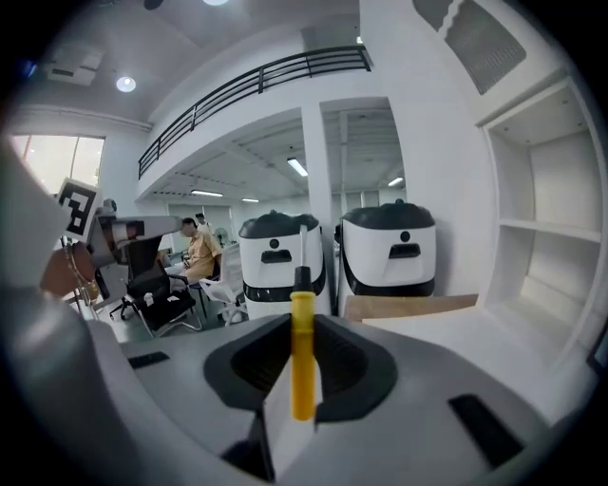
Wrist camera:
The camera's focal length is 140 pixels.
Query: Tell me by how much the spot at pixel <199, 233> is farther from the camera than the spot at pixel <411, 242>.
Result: 38.7 inches
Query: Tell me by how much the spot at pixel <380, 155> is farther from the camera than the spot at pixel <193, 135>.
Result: 55.3 inches
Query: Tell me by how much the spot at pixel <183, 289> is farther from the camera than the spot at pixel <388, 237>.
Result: 20.6 inches
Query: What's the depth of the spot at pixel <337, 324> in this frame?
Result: 3.4 inches
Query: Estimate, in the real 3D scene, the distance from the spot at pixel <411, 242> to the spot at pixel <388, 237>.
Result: 5.0 inches
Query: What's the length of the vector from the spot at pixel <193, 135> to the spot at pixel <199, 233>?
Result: 66.0 inches
